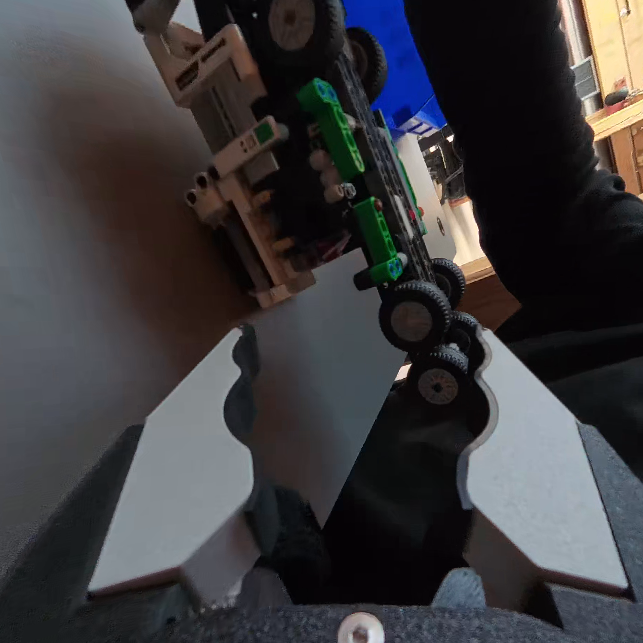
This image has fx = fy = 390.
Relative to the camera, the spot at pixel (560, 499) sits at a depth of 0.064 metres.
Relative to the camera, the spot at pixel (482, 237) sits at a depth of 0.428 metres.
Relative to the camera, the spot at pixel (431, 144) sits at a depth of 3.287 metres.
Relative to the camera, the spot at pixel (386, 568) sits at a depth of 0.183 metres.
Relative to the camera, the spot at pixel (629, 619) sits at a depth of 0.045 metres.
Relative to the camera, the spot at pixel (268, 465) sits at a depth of 0.182 metres.
